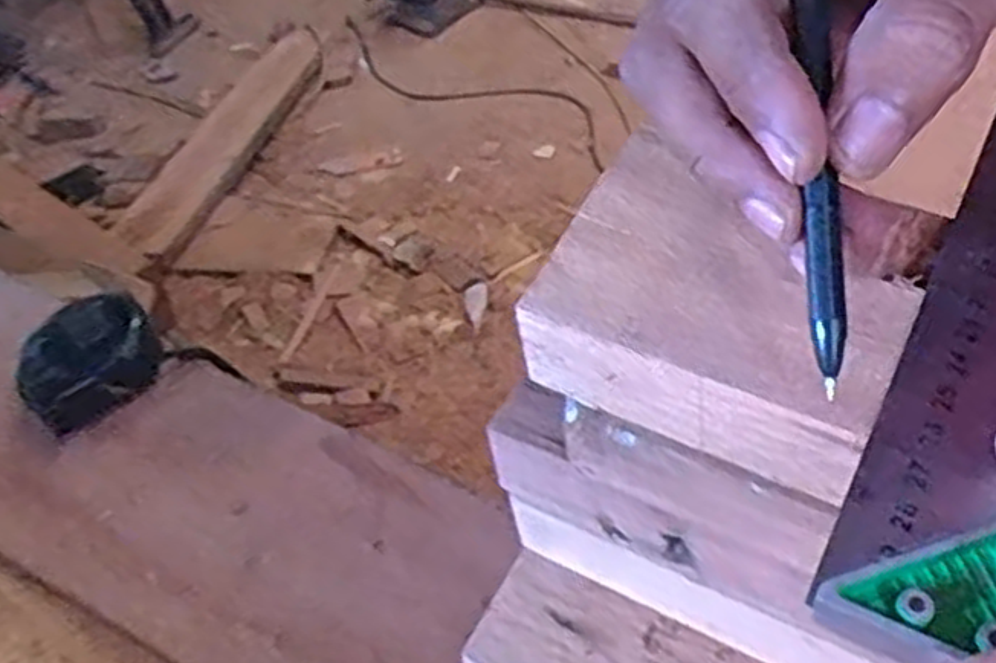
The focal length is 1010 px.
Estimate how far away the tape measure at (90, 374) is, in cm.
51.8
